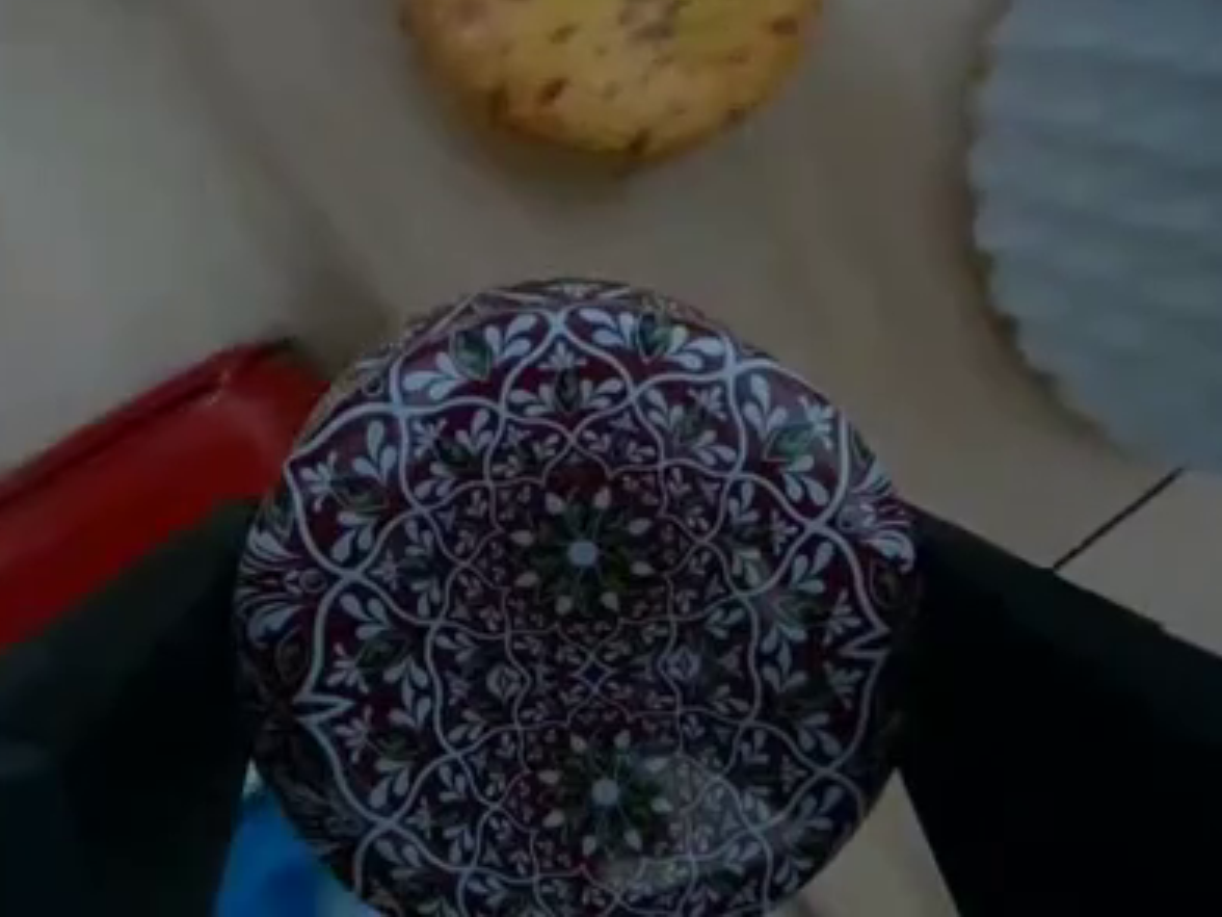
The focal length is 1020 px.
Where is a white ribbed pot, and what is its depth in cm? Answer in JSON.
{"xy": [1214, 166], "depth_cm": 13.8}
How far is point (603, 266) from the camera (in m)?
0.18
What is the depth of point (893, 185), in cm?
18.9
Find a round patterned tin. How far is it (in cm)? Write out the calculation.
Pixel: (575, 594)
Endpoints: (238, 598), (914, 598)
Span in pixels = 914 - 238 = 676 px
Physical span ≈ 5.6 cm
Distance from the camera = focal length · physical span / span in pixels = 1020 · 5.6 / 676 = 8.4 cm
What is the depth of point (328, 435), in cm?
8.3
